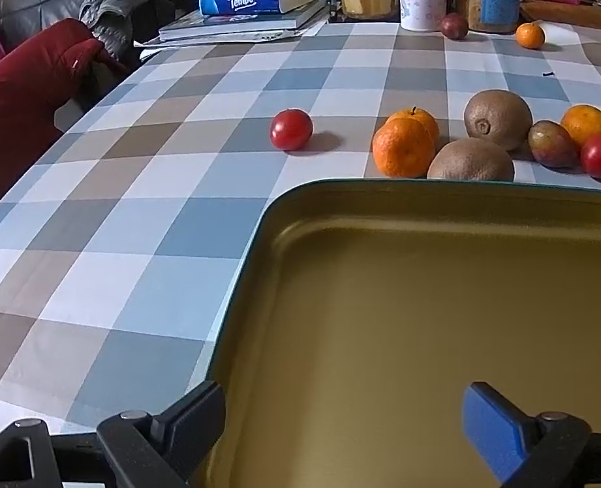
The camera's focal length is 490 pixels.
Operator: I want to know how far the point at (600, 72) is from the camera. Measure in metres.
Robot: ~0.490 metres
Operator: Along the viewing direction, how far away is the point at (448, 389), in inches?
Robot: ~8.5 inches
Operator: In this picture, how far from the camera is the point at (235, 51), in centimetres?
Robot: ~63.6 centimetres
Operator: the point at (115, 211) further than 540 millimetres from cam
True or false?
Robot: false
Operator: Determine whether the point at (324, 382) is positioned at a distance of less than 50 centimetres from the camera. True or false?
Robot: true
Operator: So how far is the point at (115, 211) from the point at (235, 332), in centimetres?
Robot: ~19.6 centimetres
